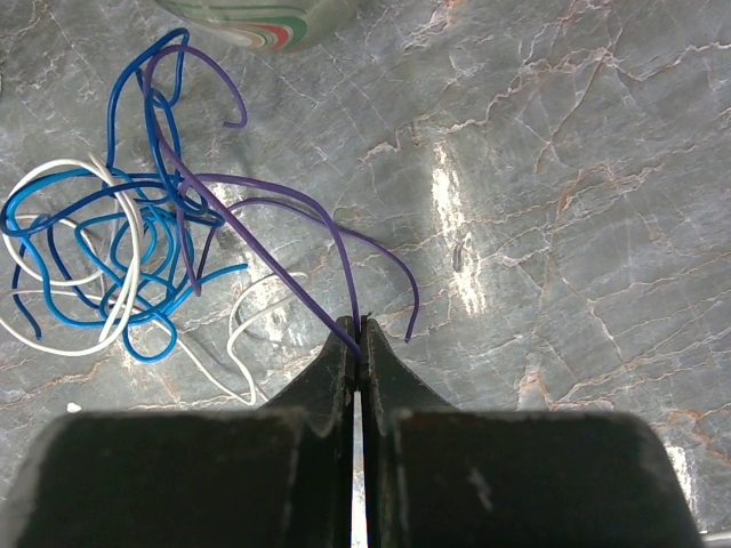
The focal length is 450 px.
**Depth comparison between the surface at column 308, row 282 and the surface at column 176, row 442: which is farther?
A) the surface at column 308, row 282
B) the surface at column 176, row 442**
A

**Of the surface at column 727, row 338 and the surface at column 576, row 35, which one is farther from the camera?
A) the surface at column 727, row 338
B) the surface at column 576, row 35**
A

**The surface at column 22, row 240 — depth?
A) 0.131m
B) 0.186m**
B

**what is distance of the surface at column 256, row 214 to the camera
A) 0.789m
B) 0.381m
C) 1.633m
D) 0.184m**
D

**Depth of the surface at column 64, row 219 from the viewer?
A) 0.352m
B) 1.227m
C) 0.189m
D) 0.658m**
C

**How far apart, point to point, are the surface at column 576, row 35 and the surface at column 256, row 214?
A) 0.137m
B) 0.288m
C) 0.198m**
A

